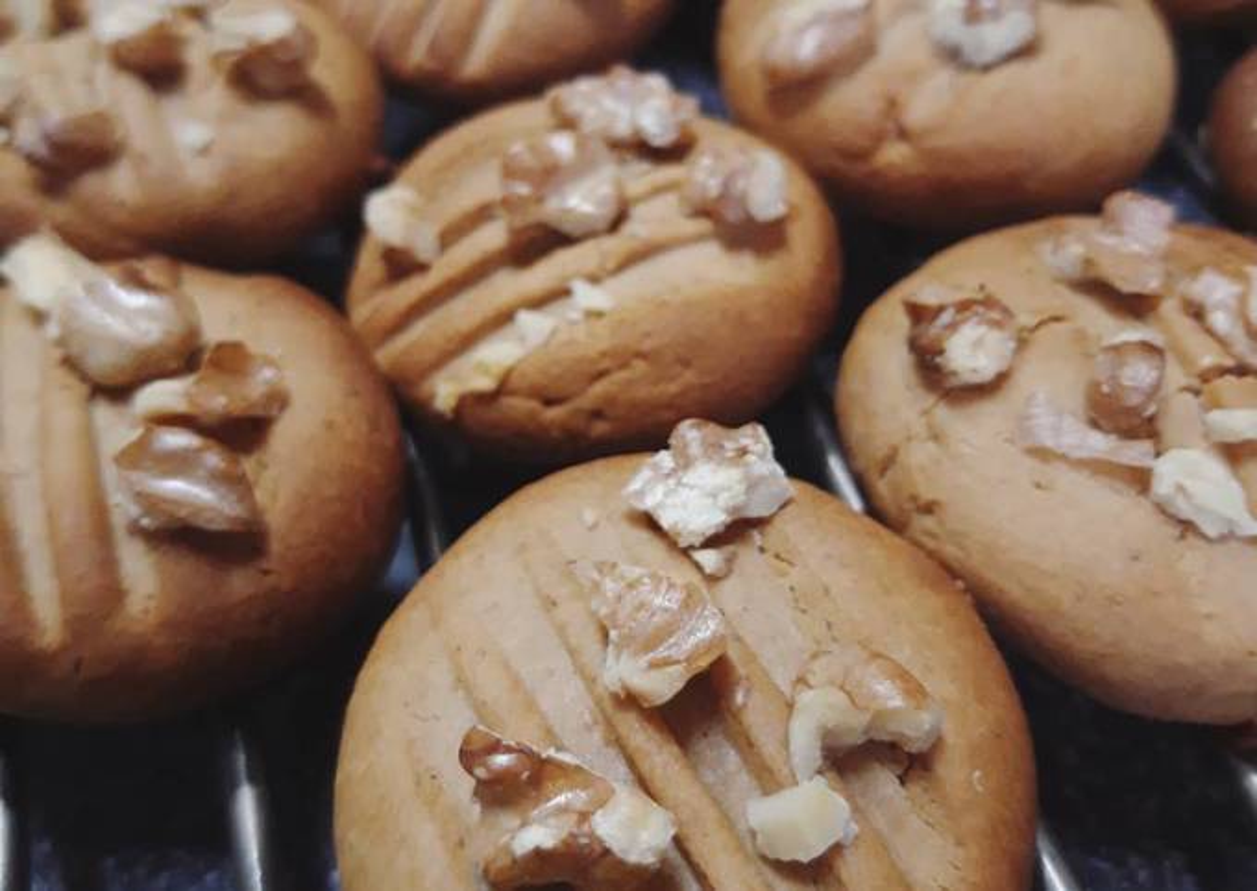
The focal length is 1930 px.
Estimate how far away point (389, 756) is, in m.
0.168
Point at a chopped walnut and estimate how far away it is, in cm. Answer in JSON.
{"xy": [710, 481], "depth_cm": 17.4}
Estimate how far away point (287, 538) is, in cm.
18.1
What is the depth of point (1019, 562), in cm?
18.0
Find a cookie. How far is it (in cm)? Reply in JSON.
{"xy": [592, 272], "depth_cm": 19.4}
